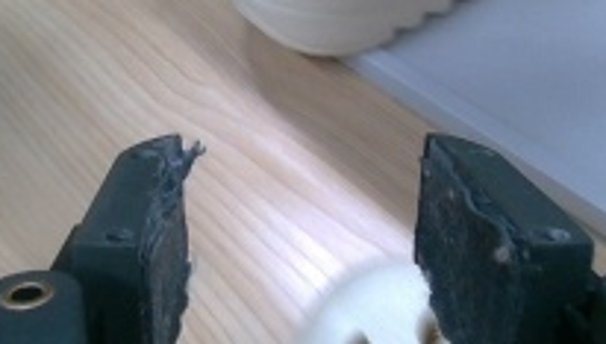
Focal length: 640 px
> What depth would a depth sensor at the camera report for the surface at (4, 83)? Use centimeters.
31.5
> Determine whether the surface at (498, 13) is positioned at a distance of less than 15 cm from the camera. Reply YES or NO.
NO
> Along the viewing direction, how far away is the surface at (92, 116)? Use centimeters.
29.5
